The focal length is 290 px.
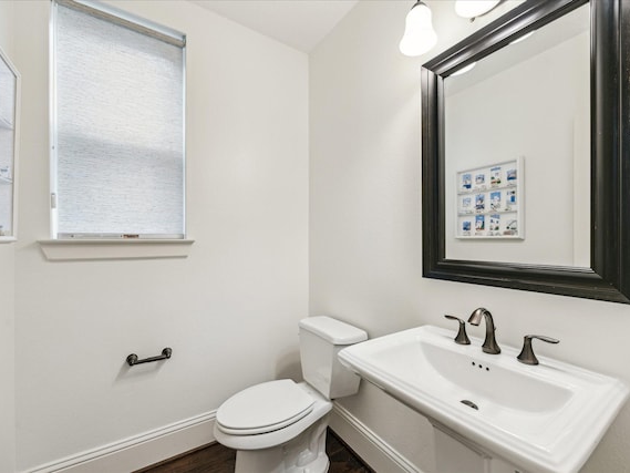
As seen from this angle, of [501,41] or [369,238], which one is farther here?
[369,238]

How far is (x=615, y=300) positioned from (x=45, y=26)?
232cm

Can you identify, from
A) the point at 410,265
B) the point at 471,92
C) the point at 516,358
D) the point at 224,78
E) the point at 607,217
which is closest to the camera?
the point at 607,217

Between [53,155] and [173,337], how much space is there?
104 cm

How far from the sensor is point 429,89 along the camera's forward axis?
1.17 m

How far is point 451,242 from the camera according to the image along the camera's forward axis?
1130 millimetres

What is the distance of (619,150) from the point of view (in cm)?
72

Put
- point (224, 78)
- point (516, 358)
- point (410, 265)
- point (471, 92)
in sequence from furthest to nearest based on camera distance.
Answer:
point (224, 78) > point (410, 265) > point (471, 92) > point (516, 358)

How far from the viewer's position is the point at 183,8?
1.59 metres

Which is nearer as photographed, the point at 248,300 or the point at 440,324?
the point at 440,324

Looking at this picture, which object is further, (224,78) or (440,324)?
(224,78)

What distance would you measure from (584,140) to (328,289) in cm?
138

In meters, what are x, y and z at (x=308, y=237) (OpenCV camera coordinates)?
(-0.05, 0.01, 2.05)

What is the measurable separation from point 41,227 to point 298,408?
4.60 ft

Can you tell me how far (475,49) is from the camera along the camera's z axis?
40.3 inches

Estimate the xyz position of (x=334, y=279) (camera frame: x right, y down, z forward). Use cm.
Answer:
(13, 27, 178)

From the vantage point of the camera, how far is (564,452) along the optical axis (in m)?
0.51

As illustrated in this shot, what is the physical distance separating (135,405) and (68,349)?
0.43 meters

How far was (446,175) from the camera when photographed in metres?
1.14

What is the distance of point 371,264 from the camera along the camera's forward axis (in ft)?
4.97

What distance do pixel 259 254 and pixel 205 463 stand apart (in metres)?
1.16

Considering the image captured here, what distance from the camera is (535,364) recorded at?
82 cm

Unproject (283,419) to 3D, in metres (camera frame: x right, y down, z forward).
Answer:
(-0.13, 0.78, 1.22)
